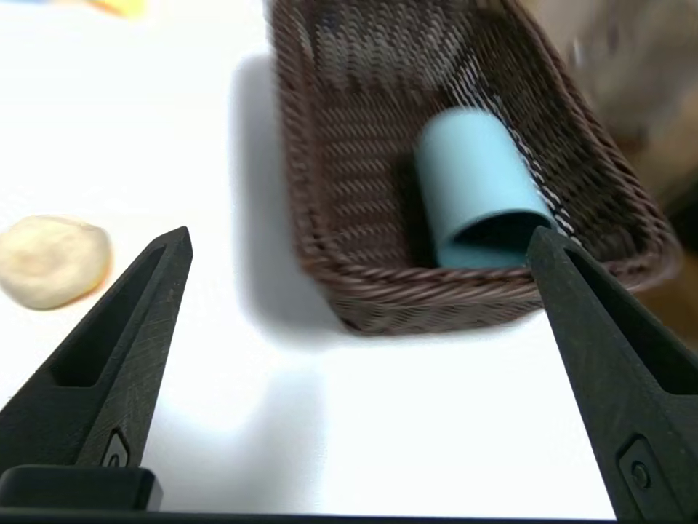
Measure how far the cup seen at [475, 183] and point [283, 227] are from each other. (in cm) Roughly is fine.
14
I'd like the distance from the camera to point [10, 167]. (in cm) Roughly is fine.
33
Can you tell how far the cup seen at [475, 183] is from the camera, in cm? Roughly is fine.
32
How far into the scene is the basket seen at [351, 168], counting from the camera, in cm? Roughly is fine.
40
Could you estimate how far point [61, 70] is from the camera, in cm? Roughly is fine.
41
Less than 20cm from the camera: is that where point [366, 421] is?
No.
